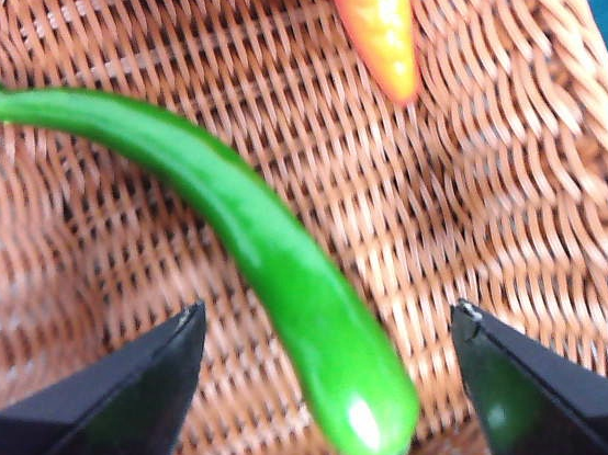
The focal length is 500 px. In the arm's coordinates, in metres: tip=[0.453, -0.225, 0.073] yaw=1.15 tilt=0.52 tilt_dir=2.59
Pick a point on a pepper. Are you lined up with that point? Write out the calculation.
Pepper: at (268, 242)
Going straight down, the gripper lands at: (327, 315)
Error right in the picture ≈ -0.017 m
Error up in the picture ≈ 0.021 m
Picture right, in the arm's axes = (cos(yaw), sin(yaw)) = (cos(1.15), sin(1.15)) = (0.408, 0.913)
Picture up, in the arm's axes = (-sin(yaw), cos(yaw)) = (-0.913, 0.408)
Move = error right · picture right + error up · picture up = -0.017 · (0.408, 0.913) + 0.021 · (-0.913, 0.408) = (-0.026, -0.007) m
New position = tip + move = (0.453, -0.225) + (-0.026, -0.007) = (0.427, -0.232) m
Length of the move = √((-0.026)² + (-0.007)²) = 0.027 m
Lined up (within 0.02 m)? 0.027 ≥ 0.02, so no
